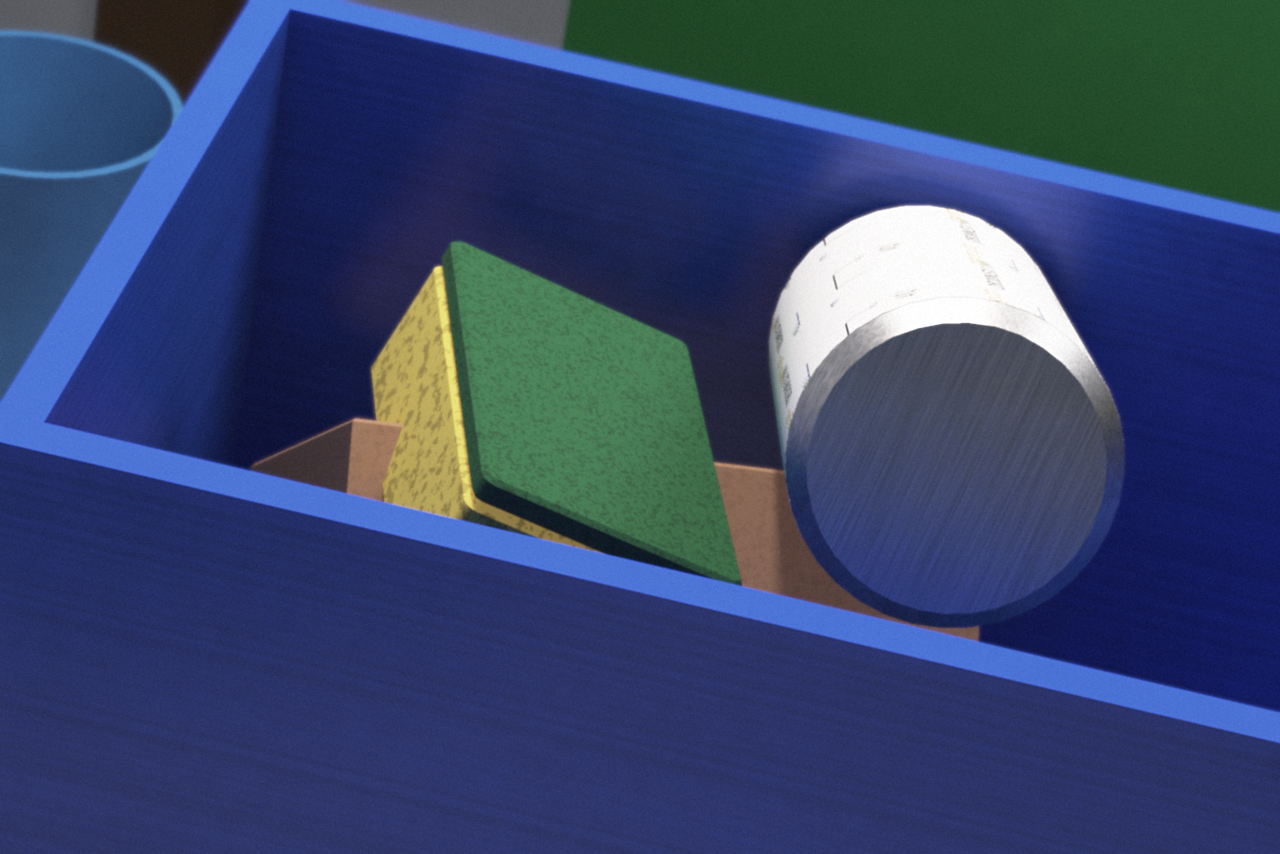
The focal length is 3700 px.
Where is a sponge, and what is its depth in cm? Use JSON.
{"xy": [550, 420], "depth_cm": 75.5}
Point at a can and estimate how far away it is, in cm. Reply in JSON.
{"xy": [940, 420], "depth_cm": 71.3}
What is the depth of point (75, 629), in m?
0.692
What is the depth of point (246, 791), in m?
0.705
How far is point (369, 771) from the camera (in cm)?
69.7
